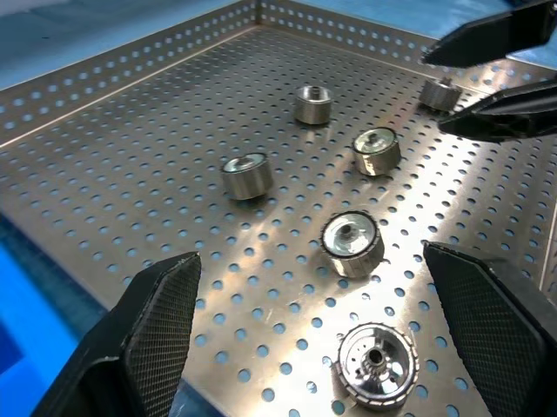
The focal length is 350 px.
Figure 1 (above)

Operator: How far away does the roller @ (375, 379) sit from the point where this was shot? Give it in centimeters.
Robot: 16.1
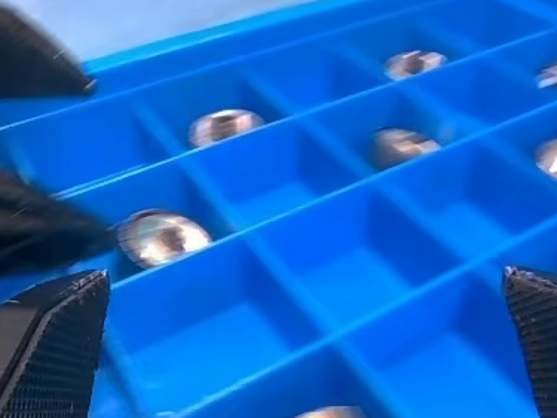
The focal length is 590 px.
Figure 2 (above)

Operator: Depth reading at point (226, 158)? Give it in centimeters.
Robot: 24.3
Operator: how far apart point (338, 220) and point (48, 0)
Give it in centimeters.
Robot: 35.6
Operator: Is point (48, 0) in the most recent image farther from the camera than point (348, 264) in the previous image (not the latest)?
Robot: yes
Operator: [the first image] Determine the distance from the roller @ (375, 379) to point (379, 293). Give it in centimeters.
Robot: 5.7
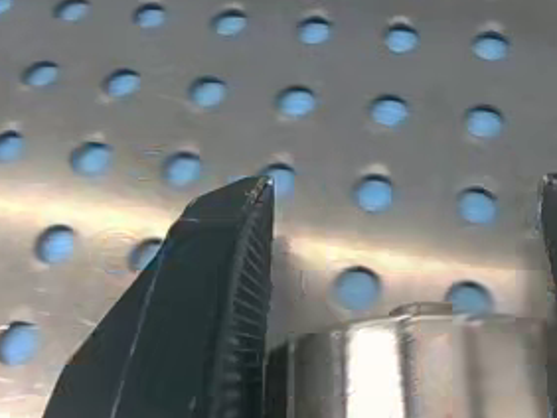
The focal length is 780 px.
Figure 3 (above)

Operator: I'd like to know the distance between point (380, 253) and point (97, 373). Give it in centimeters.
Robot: 5.4
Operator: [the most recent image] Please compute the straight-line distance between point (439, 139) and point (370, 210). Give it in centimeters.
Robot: 1.7
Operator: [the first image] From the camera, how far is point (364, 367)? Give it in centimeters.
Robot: 16.5
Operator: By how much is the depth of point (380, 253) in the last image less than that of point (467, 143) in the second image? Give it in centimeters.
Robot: 12.6
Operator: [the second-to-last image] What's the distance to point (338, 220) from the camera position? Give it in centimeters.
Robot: 22.2
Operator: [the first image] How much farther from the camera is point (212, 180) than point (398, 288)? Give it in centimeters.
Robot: 5.9
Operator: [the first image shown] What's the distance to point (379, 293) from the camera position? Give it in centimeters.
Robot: 20.8
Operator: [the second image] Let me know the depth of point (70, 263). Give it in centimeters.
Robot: 13.8
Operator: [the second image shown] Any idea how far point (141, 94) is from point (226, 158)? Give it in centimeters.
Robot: 5.0
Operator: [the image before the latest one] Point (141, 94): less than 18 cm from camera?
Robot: no
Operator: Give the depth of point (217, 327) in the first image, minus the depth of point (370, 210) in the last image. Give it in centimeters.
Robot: 7.0
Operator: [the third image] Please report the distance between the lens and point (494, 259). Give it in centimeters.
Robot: 11.0
